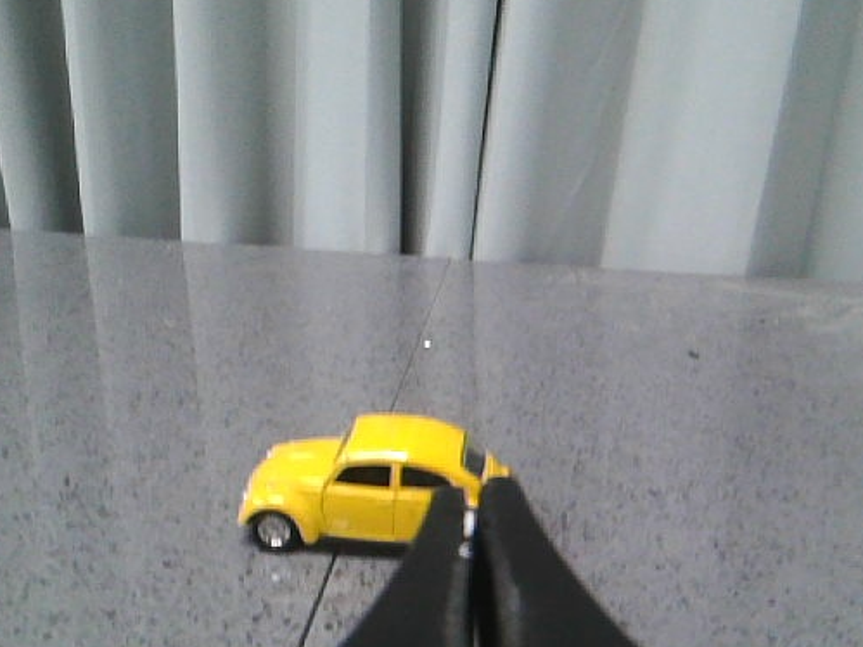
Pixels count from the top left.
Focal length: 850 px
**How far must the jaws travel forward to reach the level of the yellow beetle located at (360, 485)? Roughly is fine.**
17 centimeters.

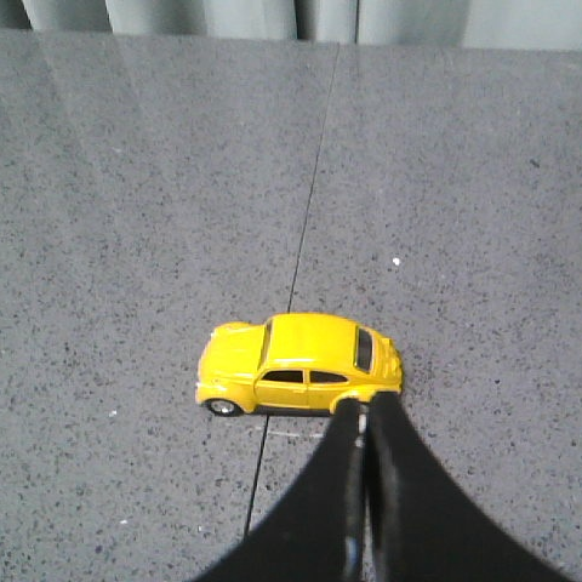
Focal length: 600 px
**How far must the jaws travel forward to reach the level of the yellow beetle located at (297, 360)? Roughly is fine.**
16 centimeters.

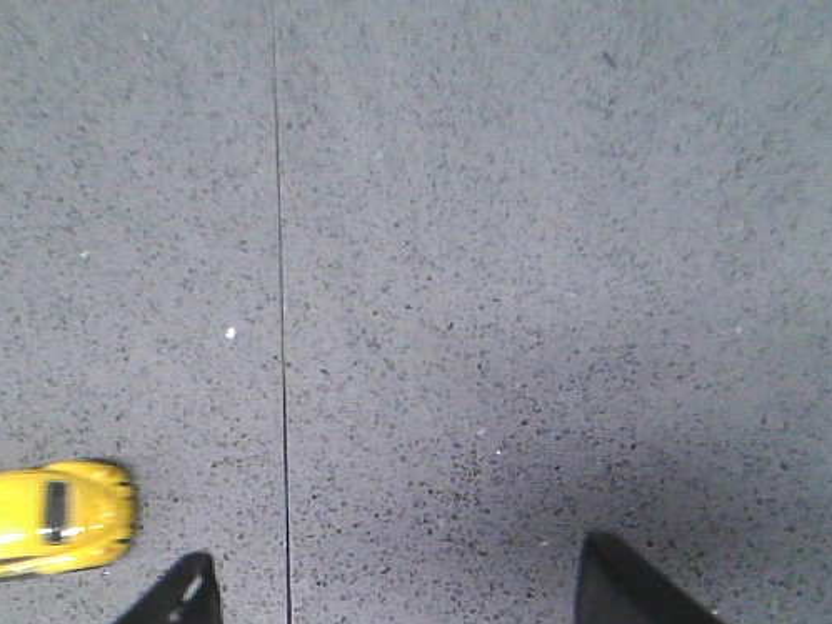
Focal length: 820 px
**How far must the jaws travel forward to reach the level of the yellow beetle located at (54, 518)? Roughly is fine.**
20 centimeters.

